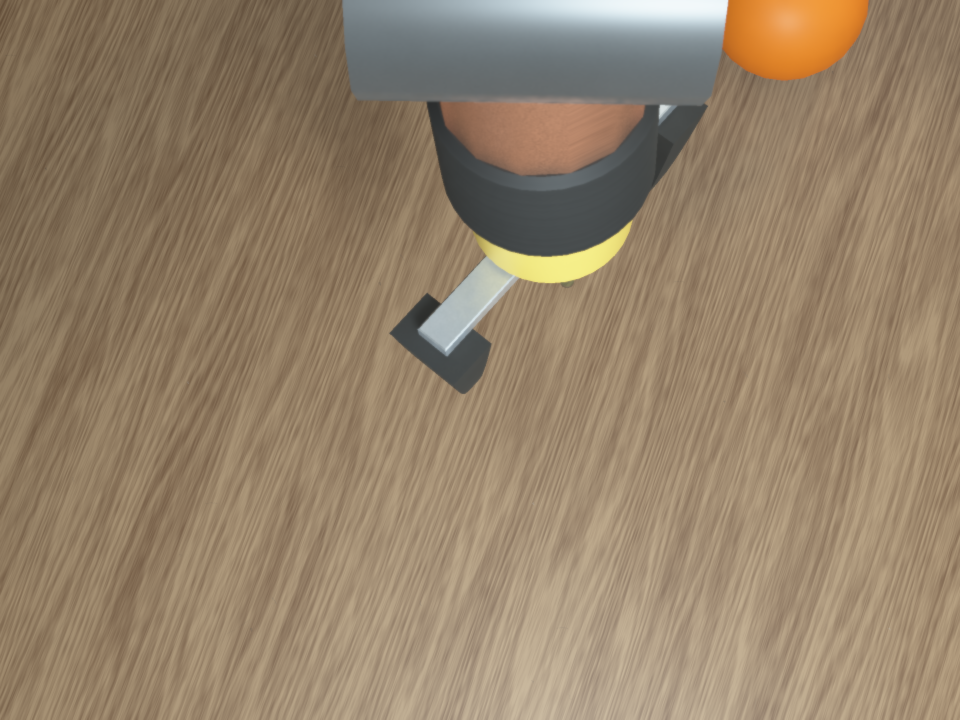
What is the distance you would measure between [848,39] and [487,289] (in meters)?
0.28

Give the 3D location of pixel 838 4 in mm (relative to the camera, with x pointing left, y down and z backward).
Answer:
(-164, -163, -711)

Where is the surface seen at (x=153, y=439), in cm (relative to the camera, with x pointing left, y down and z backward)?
(15.6, 3.8, -74.2)

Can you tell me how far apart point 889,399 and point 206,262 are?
13.21 inches

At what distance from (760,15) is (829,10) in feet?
0.10

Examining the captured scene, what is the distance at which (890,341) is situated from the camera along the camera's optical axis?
748mm

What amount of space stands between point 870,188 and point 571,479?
0.20m

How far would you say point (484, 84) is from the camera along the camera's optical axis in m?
0.39

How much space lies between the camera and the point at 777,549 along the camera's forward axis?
28.77 inches

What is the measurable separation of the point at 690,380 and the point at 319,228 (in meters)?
0.20

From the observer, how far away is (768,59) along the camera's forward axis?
28.60 inches

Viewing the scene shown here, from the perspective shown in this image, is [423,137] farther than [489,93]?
Yes

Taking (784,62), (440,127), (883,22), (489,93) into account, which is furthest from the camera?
(883,22)

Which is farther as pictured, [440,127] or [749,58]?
[749,58]

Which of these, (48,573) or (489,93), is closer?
(489,93)

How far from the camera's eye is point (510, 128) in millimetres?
428

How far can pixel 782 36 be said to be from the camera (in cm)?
71.4

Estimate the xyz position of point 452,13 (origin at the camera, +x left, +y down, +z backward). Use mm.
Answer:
(6, -82, -367)

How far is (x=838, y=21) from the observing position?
71.4 cm

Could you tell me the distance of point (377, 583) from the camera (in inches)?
28.71

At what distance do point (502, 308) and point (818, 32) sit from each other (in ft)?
0.64

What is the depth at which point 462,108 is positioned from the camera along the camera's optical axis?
43.3 cm

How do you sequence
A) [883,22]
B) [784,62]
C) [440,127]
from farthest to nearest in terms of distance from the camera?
[883,22] > [784,62] > [440,127]
